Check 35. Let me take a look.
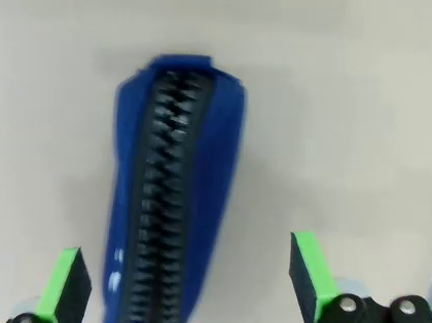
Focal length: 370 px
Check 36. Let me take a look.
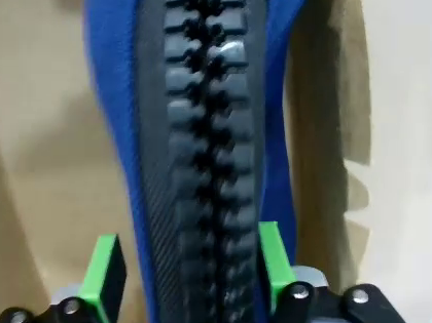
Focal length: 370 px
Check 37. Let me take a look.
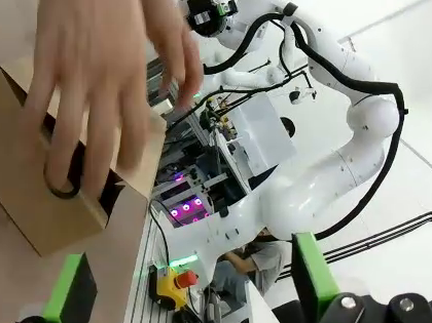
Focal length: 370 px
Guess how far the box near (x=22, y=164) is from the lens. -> 30.8 centimetres
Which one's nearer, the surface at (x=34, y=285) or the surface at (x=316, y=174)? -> the surface at (x=34, y=285)
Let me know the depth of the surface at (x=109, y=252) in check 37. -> 48.9 centimetres
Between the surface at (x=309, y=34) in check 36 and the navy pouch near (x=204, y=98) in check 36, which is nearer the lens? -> the navy pouch near (x=204, y=98) in check 36
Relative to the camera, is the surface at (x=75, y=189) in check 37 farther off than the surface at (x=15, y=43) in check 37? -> nope
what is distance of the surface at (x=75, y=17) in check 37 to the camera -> 25.1 centimetres
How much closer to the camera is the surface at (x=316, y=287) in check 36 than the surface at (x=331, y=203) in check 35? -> 19.0 centimetres
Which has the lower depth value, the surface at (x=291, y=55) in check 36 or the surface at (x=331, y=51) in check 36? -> the surface at (x=331, y=51) in check 36
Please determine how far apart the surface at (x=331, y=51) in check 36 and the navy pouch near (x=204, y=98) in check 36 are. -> 9.0 centimetres
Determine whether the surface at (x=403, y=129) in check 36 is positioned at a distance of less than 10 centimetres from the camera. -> nope
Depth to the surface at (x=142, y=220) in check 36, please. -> 9.4 centimetres
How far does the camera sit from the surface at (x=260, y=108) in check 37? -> 270.9 centimetres
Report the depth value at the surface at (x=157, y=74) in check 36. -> 8.2 centimetres
